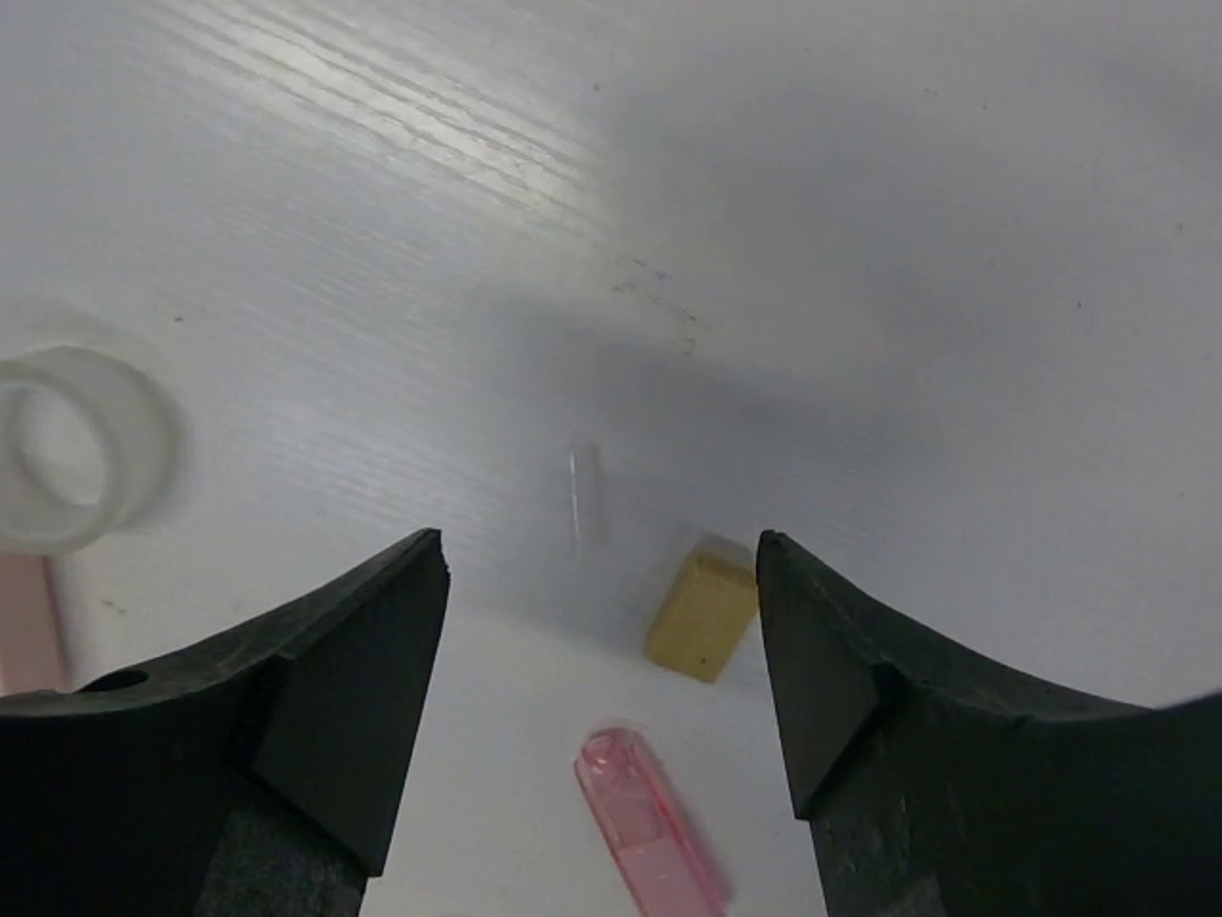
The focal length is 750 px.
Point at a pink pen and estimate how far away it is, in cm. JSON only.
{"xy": [663, 864], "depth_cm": 24.3}
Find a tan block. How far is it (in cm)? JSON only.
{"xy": [711, 606], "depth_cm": 20.6}
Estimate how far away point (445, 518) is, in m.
0.21
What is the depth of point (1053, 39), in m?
0.17
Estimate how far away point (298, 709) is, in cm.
8.4
